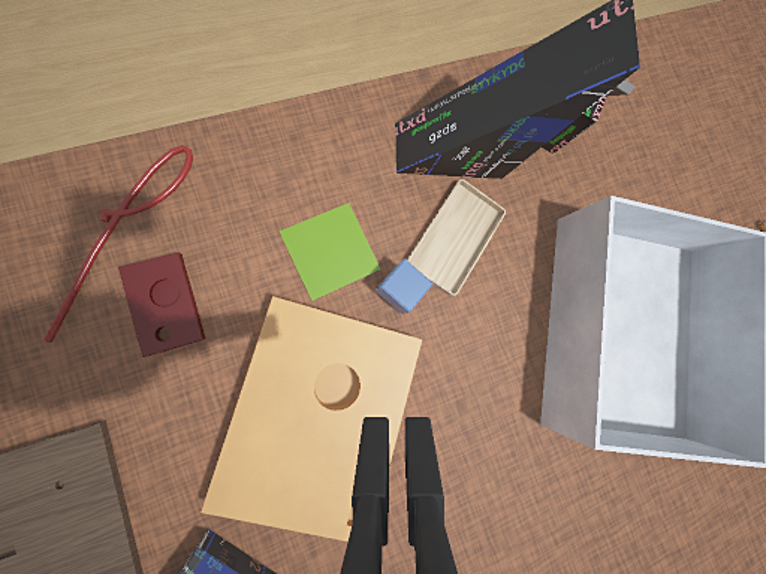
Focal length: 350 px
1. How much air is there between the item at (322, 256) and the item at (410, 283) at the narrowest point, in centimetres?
around 0.9 cm
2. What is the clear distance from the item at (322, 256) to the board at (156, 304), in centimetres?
around 8.1 cm
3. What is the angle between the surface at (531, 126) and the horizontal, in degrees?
around 90 degrees
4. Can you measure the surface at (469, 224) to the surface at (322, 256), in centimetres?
around 14.5 cm
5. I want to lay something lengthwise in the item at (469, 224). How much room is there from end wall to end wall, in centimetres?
around 9.8 cm
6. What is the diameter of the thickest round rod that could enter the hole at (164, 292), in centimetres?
around 2.3 cm
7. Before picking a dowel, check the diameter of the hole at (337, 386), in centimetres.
around 3.8 cm
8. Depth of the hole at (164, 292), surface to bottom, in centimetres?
around 0.5 cm
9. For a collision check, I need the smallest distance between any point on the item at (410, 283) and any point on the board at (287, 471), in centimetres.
around 1.8 cm
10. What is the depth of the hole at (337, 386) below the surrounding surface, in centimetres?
around 1.5 cm
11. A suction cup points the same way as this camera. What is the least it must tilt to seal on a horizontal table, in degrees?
around 12 degrees
